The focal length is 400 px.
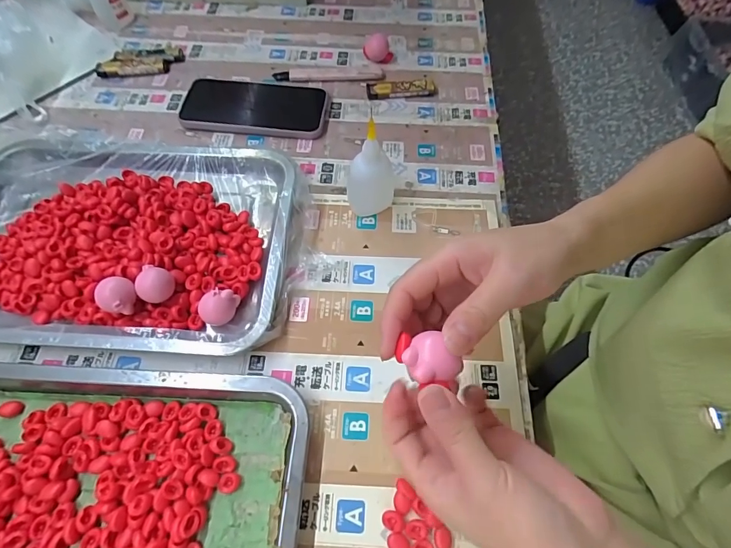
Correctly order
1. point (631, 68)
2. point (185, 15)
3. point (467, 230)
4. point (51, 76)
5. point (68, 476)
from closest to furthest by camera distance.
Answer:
point (68, 476) < point (467, 230) < point (51, 76) < point (185, 15) < point (631, 68)

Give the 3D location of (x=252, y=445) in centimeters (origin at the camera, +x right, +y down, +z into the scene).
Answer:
(-8.5, 12.9, 30.3)

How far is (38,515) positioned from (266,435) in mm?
157

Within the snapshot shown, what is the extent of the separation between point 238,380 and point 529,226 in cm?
23.2

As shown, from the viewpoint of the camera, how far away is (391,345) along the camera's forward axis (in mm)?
212

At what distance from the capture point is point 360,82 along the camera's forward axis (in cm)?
49.4

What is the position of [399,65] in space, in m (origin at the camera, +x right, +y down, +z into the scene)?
(0.044, -0.266, 0.514)

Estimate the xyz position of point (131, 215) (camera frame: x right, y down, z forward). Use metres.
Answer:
(-0.220, -0.055, 0.378)

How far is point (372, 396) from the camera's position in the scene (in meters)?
0.319

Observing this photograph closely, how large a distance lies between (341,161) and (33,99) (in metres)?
0.376

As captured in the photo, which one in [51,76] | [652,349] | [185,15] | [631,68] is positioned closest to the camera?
[652,349]

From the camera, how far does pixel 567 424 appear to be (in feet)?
1.118

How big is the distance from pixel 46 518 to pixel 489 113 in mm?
543

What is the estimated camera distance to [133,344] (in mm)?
320

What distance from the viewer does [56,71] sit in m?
0.498

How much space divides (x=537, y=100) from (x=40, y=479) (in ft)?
5.802

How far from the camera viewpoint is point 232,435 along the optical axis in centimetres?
30.6

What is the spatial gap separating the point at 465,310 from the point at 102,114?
0.493 meters

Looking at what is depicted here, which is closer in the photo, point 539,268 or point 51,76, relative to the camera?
point 539,268

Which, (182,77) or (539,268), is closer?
(539,268)

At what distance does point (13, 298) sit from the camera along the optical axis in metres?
0.342

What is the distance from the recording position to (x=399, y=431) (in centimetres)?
23.1

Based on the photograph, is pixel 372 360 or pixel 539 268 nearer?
pixel 539 268
